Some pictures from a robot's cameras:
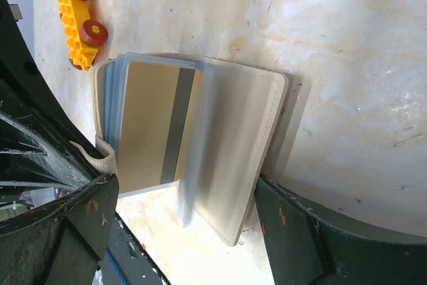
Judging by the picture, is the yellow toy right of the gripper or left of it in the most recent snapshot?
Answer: Left.
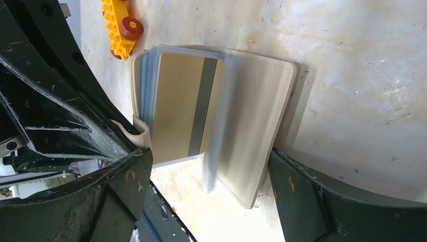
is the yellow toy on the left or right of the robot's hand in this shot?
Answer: Left.
